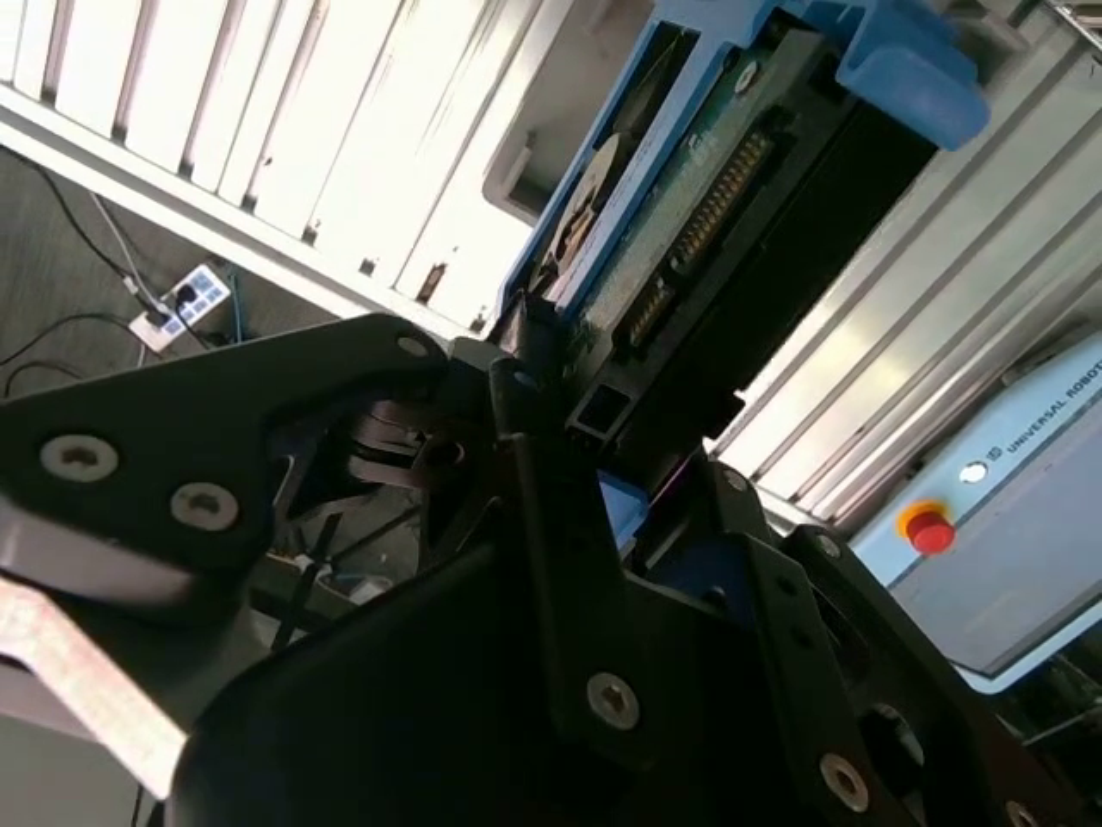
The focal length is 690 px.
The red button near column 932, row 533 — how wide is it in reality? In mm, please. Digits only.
29

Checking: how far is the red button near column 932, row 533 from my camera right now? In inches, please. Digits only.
18.5

